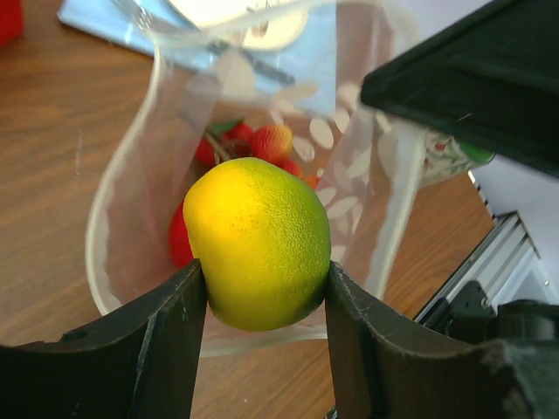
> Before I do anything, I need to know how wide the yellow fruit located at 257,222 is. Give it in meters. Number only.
0.051
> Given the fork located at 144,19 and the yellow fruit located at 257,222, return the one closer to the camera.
yellow fruit
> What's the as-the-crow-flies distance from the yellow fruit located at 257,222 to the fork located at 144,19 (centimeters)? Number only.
33.0
